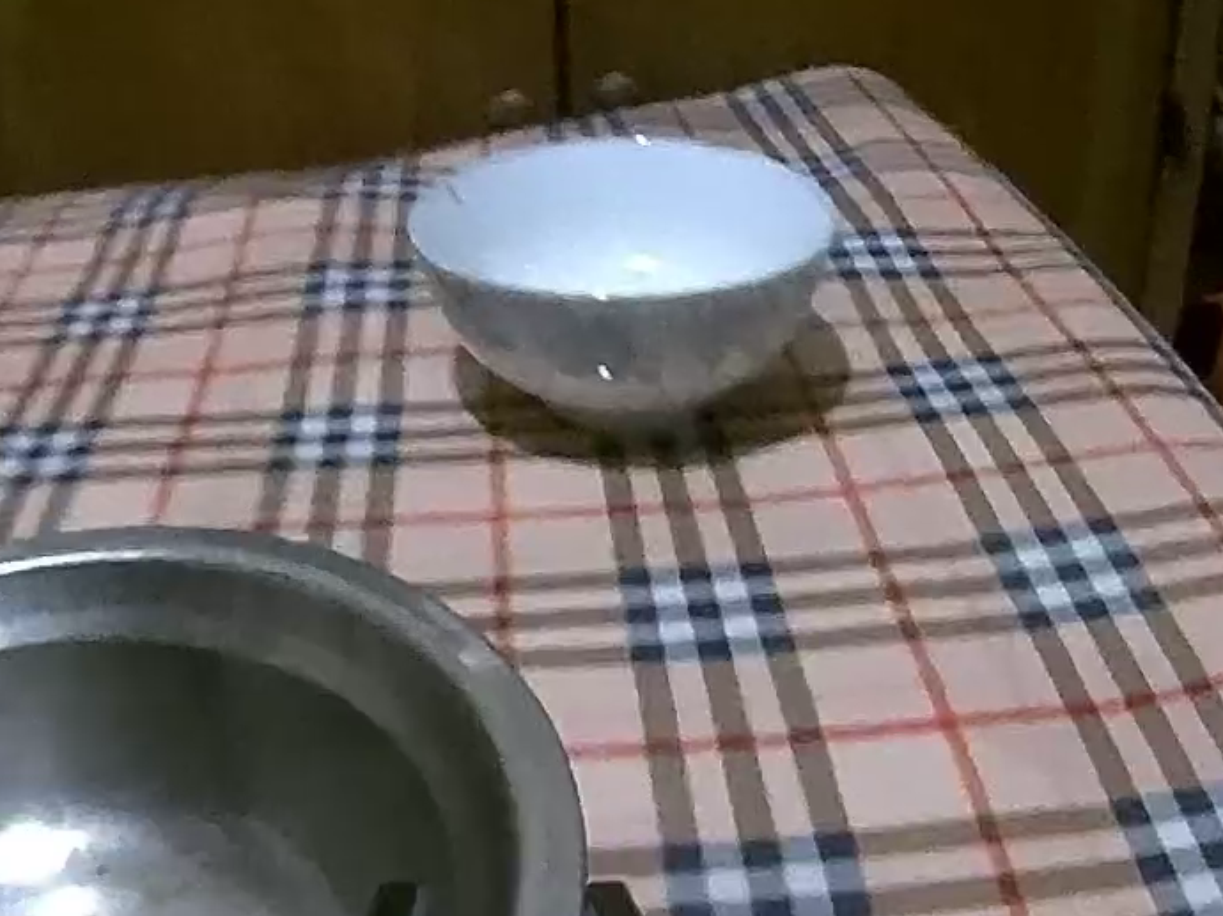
Before I pick it up, is the white bowl at (690, 232) wider than 0.067 meters? True or false? True.
Which sits further from the lens, the steel bowl at (59, 776) or the white bowl at (690, 232)? white bowl
Work out how far the white bowl at (690, 232) is from the steel bowl at (59, 776). Use m. 0.300
